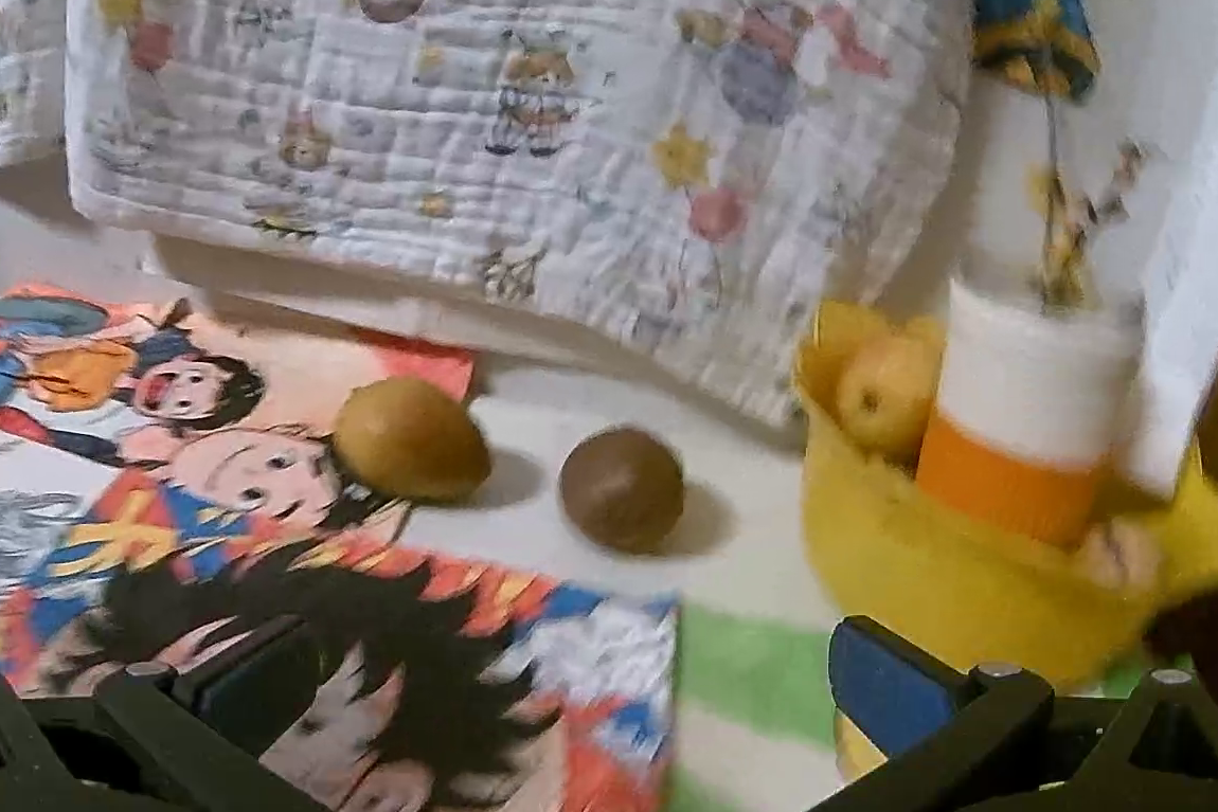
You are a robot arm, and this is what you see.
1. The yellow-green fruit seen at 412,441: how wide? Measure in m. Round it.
0.07 m
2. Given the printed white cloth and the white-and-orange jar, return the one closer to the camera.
the white-and-orange jar
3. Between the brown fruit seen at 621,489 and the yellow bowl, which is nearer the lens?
the yellow bowl
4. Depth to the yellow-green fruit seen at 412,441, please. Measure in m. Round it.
0.34 m
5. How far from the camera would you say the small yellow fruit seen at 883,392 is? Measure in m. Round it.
0.32 m
